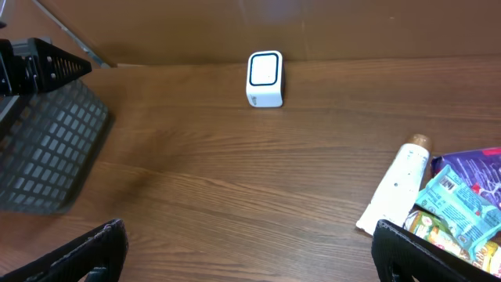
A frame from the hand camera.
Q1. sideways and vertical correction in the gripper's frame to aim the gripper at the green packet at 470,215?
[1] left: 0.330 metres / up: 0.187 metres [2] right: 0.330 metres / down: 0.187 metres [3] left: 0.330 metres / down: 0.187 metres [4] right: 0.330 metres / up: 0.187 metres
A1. 2

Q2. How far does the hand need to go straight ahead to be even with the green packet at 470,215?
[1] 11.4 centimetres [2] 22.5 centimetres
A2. 2

